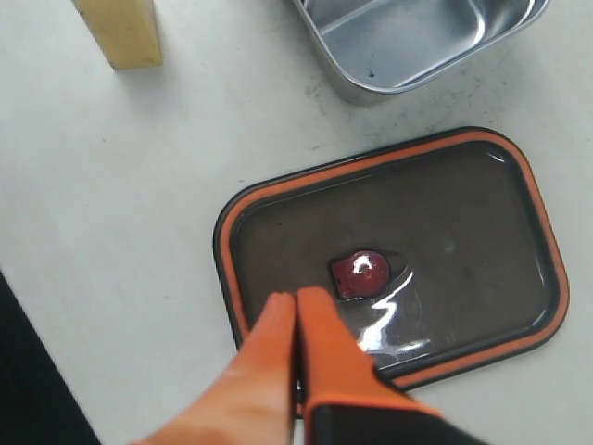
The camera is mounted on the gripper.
Does the steel box seen at (409,45) or the pale block seen at (119,32) sit farther from the camera?
Answer:
steel box
Find the distance between the lid seen at (463,213) and the camera. Use millimetres. Just the number.
Answer:
317
From the camera, how far is the spot at pixel (502,253), in millimetres? Just the number.
Answer:
315
So how far away from us is the spot at pixel (536,26) in this picture, in millimetres? Just the number.
Answer:
337
Tell me how far it is between the pale block seen at (119,32) and the steel box seen at (409,45). Use millimetres. Just the number.
Answer:
196
Say how far the spot at pixel (510,102) is from the lid seen at (463,213). Use millimetres. Just the number.
Answer:
89
Estimate depth: the spot at pixel (254,340). Use millimetres. Just the number.
Answer:
90
Between the spot at pixel (205,183) and the spot at pixel (254,340), how far is it, in millimetres? Just the number.
Answer:
230
